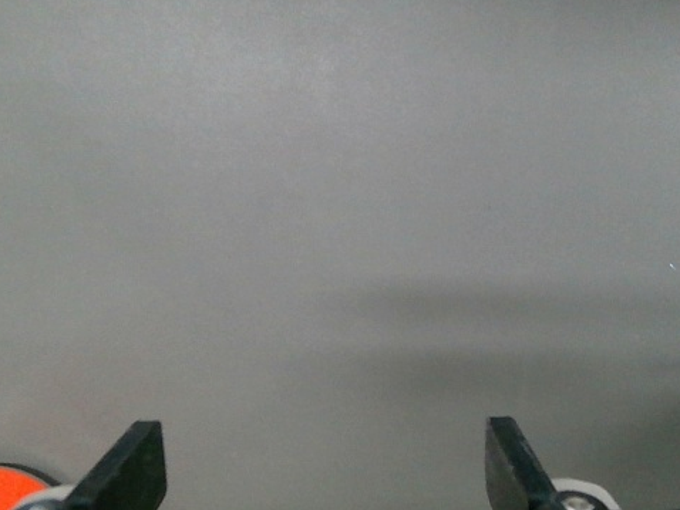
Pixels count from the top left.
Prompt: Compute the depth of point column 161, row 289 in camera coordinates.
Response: 0.562m

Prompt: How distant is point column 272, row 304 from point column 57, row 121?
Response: 0.272m

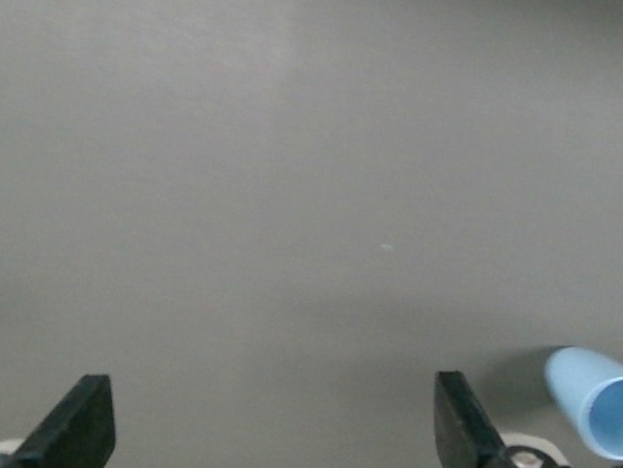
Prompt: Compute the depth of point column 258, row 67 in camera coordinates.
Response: 0.543m

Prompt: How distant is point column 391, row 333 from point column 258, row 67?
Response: 0.309m

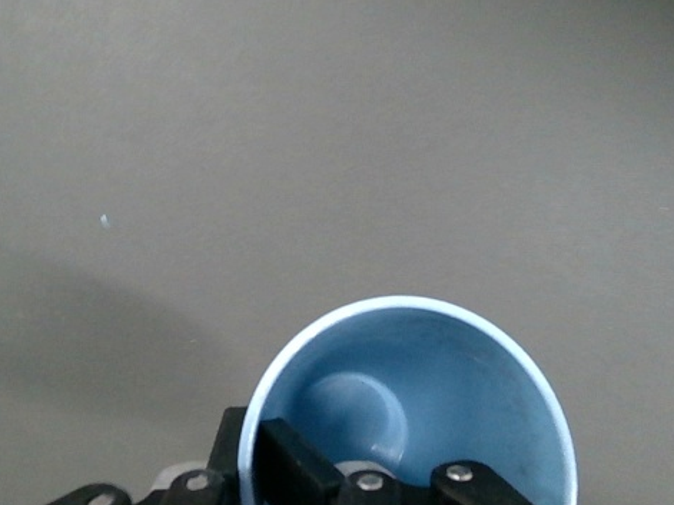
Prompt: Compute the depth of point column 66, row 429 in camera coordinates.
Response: 0.331m

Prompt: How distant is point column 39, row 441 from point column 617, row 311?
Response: 0.383m

